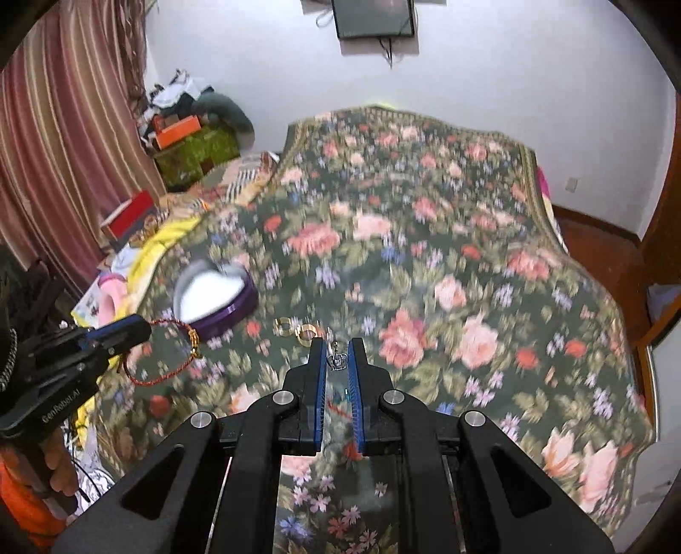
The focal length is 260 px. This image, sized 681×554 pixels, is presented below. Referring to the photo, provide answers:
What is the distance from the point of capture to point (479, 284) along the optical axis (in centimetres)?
24.6

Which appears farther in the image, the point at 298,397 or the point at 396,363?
the point at 396,363

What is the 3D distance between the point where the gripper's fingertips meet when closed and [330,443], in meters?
0.10

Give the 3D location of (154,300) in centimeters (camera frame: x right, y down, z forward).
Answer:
(-25.1, 2.6, 31.2)

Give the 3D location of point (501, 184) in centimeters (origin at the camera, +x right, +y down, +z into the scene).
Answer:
(44.2, -25.4, 54.7)

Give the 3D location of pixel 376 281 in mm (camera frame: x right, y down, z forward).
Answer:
(46, 0, 268)

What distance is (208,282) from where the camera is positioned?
289mm

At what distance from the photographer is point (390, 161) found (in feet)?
1.92

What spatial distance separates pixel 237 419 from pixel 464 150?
0.76m

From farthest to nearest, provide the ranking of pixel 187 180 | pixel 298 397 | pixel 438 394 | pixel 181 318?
pixel 187 180, pixel 181 318, pixel 438 394, pixel 298 397

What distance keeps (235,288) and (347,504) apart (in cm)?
23.2

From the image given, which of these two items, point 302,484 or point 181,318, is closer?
point 302,484

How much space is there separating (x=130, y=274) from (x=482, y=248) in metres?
0.68

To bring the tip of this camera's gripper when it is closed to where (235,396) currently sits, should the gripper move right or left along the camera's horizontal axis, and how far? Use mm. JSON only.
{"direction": "left", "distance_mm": 89}

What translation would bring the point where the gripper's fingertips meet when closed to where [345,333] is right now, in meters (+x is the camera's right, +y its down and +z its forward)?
(0.013, 0.014, 0.124)

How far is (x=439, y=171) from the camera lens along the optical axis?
0.56m

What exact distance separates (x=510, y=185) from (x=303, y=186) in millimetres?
536

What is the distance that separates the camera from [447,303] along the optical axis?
240 mm

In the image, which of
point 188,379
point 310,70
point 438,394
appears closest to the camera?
point 438,394

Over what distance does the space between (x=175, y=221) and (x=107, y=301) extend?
0.37 metres

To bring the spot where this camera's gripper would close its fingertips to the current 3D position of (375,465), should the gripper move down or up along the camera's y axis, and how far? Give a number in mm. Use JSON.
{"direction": "down", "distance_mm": 96}

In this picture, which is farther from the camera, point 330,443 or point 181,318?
point 181,318

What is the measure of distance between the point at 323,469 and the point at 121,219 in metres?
1.26

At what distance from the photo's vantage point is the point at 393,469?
0.15 metres

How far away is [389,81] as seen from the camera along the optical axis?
1.09 meters

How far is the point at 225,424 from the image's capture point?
0.07 m

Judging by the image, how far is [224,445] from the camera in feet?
0.20
